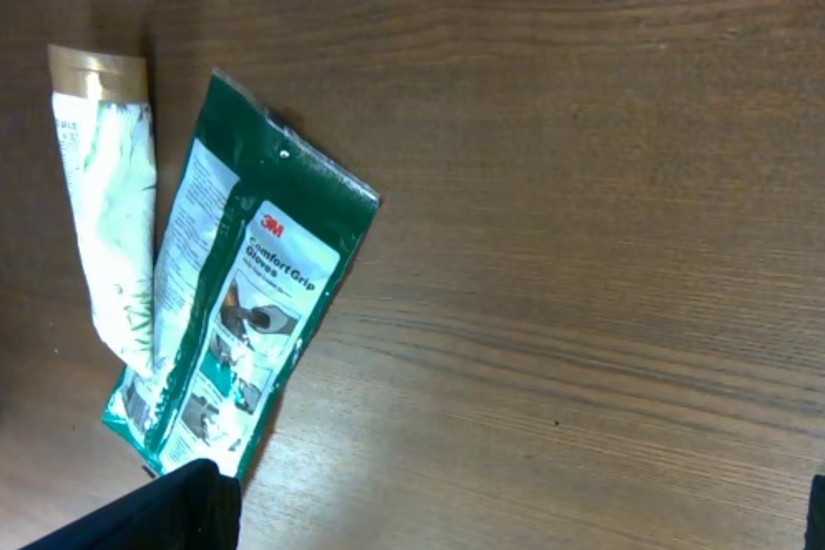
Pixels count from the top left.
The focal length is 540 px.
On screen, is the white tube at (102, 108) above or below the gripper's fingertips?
Above
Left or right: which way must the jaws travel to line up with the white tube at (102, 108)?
Left
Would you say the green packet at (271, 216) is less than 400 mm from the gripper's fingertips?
Yes
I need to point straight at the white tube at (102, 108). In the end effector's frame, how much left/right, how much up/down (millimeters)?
Left: 234 mm and up: 42 mm
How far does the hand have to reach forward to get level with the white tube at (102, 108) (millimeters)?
261 mm
